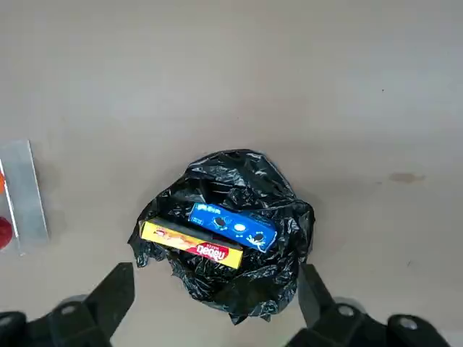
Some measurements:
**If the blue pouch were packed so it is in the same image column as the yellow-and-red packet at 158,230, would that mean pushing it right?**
No

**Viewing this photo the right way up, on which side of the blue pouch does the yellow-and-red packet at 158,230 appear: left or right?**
Left

